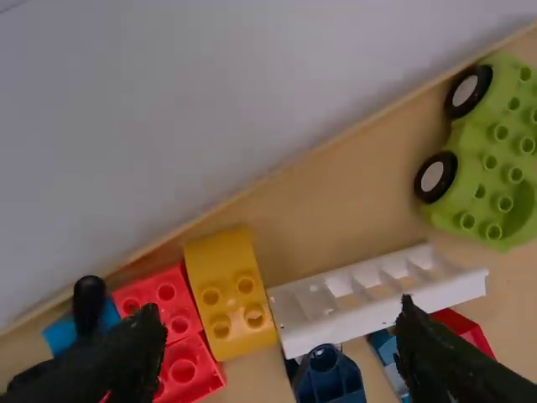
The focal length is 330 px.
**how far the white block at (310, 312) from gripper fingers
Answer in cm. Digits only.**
5.7

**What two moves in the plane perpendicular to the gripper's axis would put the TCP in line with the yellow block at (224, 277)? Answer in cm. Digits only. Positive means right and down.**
[-2.4, 2.4]

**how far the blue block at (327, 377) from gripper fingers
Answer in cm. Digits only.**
7.1

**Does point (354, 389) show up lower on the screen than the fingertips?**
yes

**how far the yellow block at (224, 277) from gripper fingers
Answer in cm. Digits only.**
6.1

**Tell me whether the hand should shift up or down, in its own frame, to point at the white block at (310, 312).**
down

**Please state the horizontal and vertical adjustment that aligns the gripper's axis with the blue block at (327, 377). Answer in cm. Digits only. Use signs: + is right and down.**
[2.3, 6.1]

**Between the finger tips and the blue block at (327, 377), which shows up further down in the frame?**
the blue block at (327, 377)

